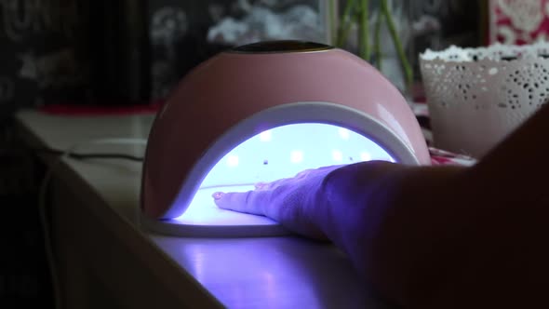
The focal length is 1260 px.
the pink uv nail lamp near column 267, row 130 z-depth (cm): 88.7
